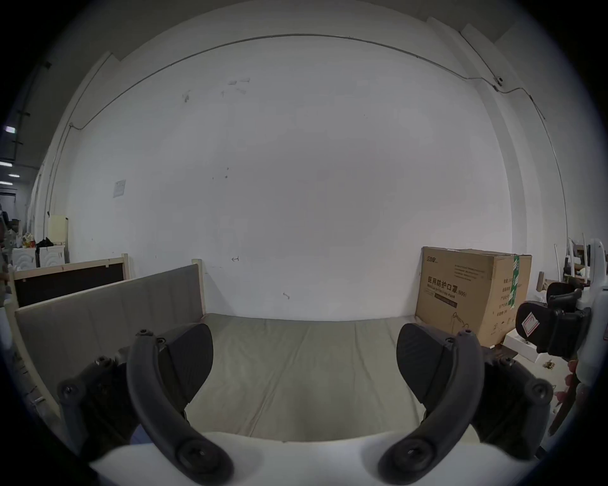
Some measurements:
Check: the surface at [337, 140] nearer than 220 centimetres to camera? yes
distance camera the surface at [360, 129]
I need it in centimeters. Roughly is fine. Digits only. 104
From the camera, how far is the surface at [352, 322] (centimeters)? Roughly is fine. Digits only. 105
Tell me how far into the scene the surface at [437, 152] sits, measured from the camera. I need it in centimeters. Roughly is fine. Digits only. 102
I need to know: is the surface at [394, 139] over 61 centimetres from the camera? yes
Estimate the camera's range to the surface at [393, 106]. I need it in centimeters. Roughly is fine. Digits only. 102
